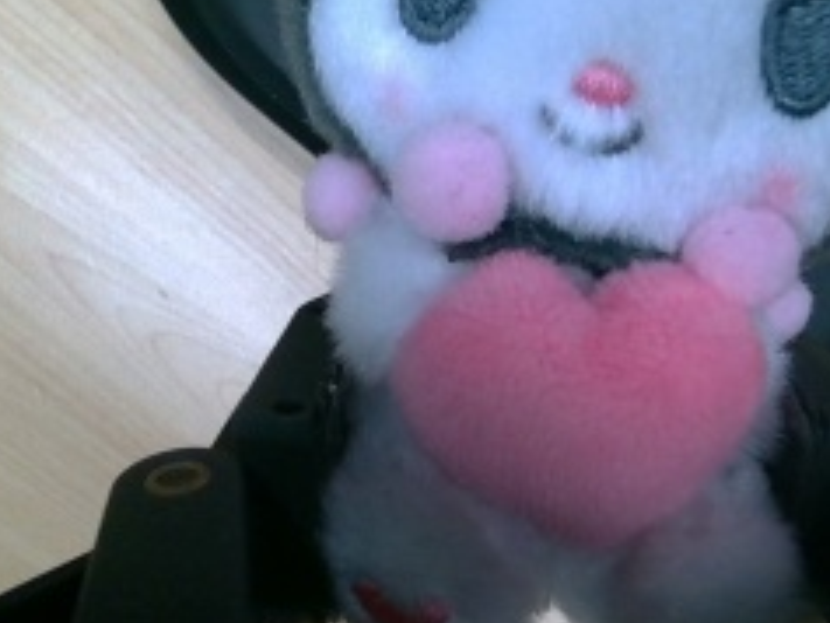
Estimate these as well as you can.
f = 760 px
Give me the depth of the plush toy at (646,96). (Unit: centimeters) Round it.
~7 centimeters.
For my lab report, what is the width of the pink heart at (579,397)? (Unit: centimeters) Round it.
~3 centimeters.
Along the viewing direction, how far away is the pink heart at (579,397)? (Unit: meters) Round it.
~0.07 meters.
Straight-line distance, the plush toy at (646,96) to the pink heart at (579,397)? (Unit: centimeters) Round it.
~3 centimeters.
